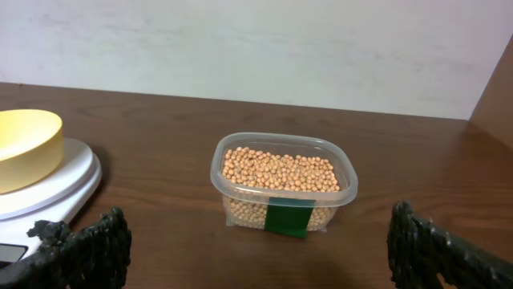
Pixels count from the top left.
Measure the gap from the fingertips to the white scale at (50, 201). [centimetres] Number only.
27
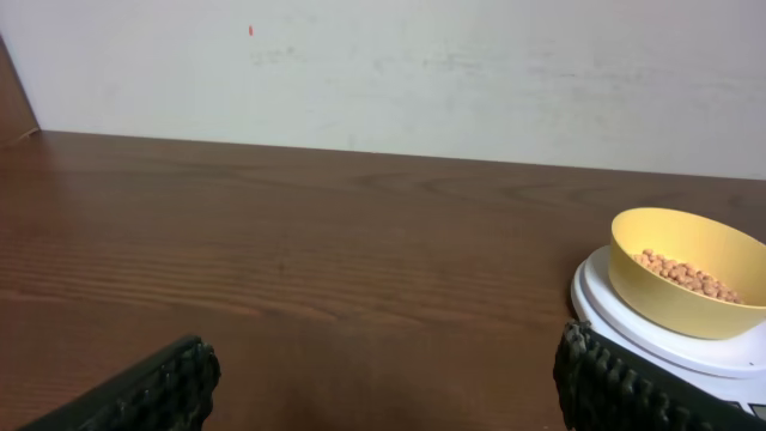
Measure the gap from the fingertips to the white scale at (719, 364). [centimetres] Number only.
29
